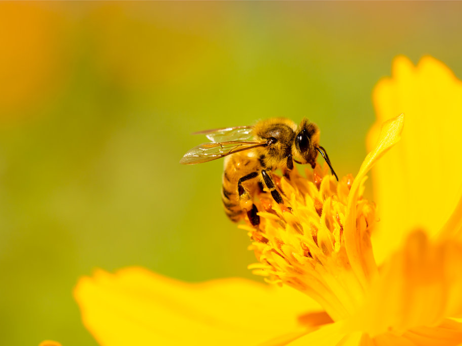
Prompt: How wide is the flower disc florets where the fingers would close on it in cm?
Response: 1.1

Prompt: Give the true size of the bee at (256, 159) along its longest axis. (Unit: cm)
Response: 1.3

Prompt: In the actual world, the bee at (256, 159) is how far from the flower disc florets at (312, 239) in cm?
Response: 1.0

